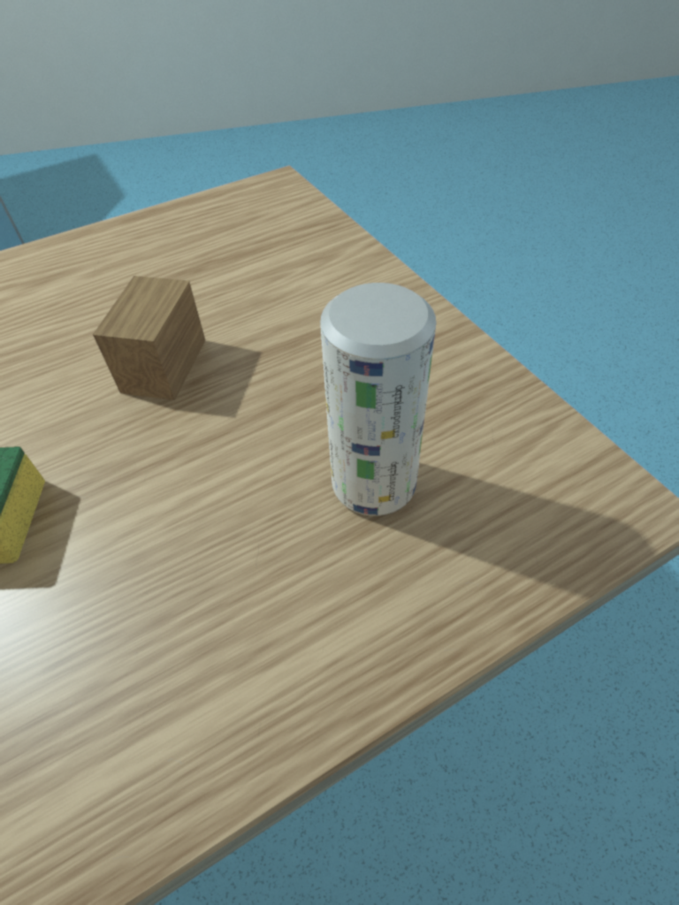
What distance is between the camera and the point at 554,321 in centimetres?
160.8

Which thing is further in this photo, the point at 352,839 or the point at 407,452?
the point at 352,839

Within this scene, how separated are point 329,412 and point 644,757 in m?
0.949

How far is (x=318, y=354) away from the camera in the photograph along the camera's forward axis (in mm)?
444

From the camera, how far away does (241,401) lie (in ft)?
1.363

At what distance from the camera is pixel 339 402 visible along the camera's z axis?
0.281 metres

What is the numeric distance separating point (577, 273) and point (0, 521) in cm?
178.5

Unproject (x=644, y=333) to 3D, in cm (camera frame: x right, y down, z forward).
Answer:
(82.7, -32.3, 156.4)

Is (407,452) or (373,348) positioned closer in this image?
(373,348)

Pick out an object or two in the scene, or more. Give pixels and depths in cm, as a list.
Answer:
- can (376,392): 26.5 cm

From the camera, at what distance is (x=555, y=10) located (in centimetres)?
237.9

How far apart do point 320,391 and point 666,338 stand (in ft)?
4.805

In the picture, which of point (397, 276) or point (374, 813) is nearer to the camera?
point (397, 276)

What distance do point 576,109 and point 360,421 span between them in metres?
2.833

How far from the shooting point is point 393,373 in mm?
256

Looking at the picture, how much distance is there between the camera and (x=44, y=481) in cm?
37.3

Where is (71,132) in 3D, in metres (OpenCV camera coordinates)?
(-1.105, -1.320, 2.372)

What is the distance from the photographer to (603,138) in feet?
7.555
